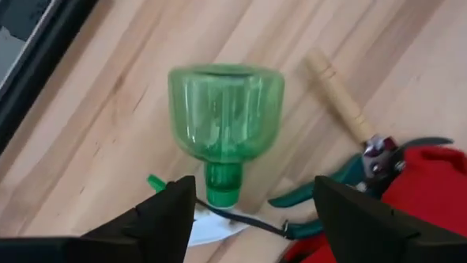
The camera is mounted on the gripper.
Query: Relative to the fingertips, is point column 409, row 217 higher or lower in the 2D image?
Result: Lower
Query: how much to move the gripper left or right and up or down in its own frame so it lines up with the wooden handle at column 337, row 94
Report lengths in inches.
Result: Right 3.1 in / up 0.8 in
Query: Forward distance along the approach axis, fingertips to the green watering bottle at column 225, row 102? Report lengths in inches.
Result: 2.6 in
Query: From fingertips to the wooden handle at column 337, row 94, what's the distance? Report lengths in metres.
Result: 0.148 m
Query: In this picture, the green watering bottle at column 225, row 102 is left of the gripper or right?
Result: Left
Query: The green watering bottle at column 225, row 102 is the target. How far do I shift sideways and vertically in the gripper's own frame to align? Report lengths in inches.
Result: Left 0.6 in / up 1.0 in
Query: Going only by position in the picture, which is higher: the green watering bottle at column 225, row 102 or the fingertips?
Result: The green watering bottle at column 225, row 102
